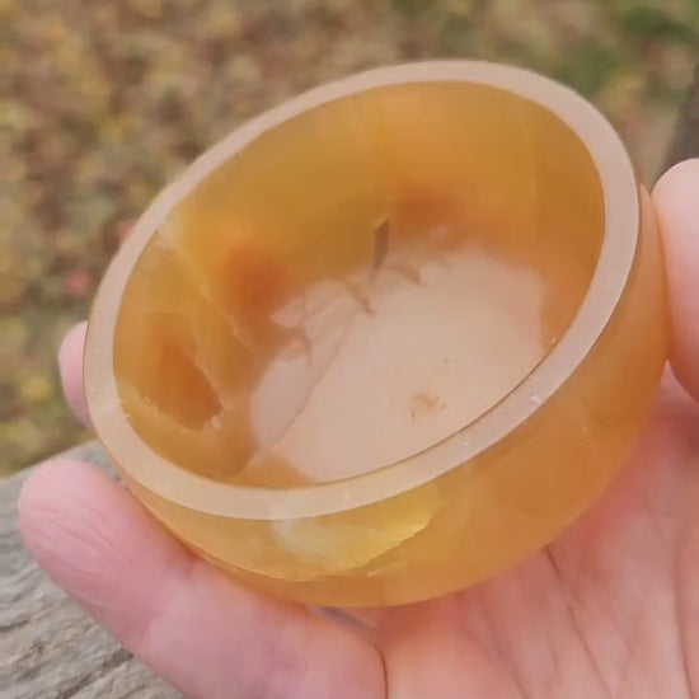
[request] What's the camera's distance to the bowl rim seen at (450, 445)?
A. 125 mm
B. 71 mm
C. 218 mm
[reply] C
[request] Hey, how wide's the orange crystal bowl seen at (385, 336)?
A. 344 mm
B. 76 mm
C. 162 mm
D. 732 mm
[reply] B
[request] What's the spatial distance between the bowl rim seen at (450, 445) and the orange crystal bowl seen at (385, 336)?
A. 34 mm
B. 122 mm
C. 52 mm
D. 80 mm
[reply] C
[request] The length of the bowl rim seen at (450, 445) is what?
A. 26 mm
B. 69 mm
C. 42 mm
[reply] B
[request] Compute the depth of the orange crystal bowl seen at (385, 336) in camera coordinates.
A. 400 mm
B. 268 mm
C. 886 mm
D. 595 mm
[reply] B
